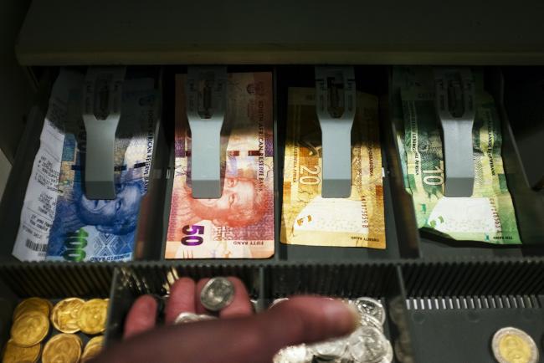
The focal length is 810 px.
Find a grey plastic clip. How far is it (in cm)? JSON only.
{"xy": [100, 129], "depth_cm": 55.5}
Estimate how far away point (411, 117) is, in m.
0.591
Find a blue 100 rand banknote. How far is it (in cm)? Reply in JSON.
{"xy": [130, 174], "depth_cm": 57.5}
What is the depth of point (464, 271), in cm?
51.7
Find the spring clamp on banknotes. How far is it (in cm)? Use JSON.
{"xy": [207, 126], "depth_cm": 55.4}
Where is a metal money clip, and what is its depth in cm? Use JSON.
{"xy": [336, 126], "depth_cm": 55.7}
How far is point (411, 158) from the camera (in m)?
0.583
